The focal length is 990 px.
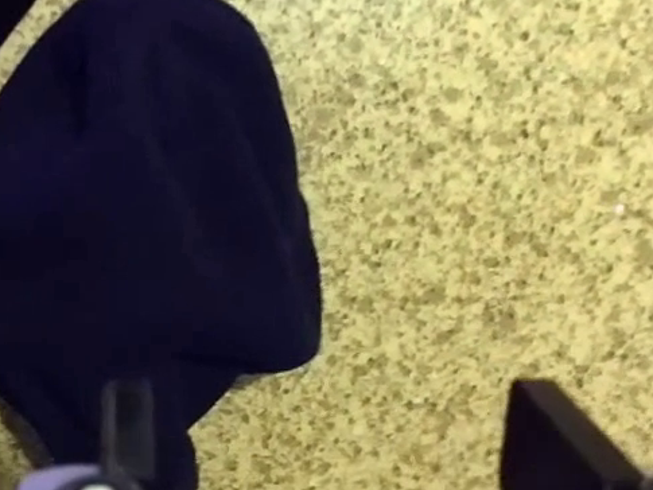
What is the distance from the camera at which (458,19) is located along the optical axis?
454 mm

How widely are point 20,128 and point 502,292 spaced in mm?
230

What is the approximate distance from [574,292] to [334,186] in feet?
0.40

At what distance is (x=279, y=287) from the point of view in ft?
1.39

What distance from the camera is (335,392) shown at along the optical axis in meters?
0.47

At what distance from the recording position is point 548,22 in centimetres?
46.2

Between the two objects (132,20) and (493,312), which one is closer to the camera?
(132,20)

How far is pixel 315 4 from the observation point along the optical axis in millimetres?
441

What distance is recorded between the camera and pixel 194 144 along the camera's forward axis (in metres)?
0.41

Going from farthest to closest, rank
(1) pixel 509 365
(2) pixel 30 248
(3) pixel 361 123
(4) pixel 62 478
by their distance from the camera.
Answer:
(1) pixel 509 365 → (3) pixel 361 123 → (2) pixel 30 248 → (4) pixel 62 478

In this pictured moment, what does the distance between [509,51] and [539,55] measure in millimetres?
13

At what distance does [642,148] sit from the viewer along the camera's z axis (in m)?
0.48

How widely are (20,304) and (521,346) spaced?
0.763ft

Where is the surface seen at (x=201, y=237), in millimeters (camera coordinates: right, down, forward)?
(-53, -3, 413)

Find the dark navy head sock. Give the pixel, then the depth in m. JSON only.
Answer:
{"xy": [136, 198], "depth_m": 0.396}

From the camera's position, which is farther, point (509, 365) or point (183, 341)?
point (509, 365)

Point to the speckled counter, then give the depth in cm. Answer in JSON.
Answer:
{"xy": [634, 159], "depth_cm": 47.8}

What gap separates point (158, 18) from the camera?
40.8 centimetres

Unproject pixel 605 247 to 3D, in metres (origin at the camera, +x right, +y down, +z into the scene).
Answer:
(0.124, 0.002, 0.482)
